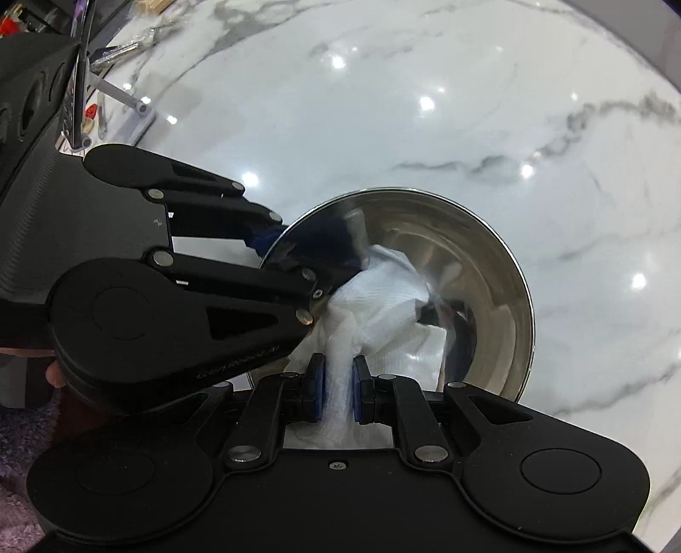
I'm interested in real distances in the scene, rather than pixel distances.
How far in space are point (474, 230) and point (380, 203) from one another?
0.042 meters

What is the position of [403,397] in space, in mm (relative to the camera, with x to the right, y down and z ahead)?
(18, 31, 83)

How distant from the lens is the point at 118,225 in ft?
0.269

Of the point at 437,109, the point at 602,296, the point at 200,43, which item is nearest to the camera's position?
the point at 602,296

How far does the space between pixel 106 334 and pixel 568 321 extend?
0.232 meters

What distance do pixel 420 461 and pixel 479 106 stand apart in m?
0.239

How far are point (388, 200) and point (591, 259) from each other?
0.157 m

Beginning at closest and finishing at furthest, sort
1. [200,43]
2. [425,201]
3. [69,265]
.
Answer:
[69,265], [425,201], [200,43]

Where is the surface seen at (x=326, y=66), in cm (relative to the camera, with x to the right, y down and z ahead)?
(-1.1, -18.9, 22.7)

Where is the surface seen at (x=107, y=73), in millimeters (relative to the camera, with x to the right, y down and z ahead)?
(-379, -350, 325)

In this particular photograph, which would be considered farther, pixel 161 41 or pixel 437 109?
pixel 161 41

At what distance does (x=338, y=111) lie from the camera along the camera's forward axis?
21.8cm

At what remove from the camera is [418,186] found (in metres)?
0.199

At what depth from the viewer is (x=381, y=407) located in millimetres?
95

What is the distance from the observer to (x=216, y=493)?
4.4 centimetres

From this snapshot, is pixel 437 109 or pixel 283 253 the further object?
pixel 437 109

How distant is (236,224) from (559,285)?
196 mm

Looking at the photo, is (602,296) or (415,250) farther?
(602,296)

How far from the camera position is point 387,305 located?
13.8 centimetres

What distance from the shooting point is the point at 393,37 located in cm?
21.7

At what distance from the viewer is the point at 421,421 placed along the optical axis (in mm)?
69

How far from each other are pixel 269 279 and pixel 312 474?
0.076 metres

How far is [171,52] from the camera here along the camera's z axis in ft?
0.932
